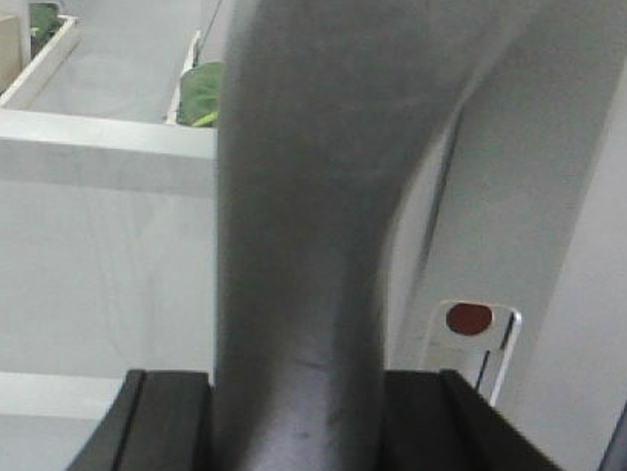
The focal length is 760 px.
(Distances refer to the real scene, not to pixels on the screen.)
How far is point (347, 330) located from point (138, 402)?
3.3cm

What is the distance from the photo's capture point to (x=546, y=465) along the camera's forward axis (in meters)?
0.087

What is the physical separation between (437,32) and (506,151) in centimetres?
17.8

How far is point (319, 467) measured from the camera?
0.093 metres

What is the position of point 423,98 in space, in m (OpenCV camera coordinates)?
(0.009, -0.012, 0.066)

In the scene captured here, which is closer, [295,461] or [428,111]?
[428,111]

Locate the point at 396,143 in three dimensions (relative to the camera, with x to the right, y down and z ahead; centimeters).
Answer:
(0.7, -0.8, 6.8)

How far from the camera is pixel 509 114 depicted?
9.15 inches

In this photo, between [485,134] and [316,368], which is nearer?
[316,368]

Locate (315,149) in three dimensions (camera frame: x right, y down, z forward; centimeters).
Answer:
(0.0, -0.8, 6.8)

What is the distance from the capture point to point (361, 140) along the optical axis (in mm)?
68

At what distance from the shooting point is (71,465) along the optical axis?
0.087 metres

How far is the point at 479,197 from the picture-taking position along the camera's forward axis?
0.236m

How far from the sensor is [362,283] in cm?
7.8

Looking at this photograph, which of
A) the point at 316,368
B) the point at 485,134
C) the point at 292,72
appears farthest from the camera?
the point at 485,134

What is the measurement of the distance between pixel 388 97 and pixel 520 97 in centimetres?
17.8

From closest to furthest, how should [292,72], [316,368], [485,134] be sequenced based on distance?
[292,72], [316,368], [485,134]

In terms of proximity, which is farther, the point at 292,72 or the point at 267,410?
the point at 267,410

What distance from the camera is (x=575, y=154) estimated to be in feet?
0.746

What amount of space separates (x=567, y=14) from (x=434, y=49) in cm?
17.9

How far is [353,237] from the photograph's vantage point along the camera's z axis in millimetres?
74

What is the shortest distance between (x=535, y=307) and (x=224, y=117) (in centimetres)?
18.1
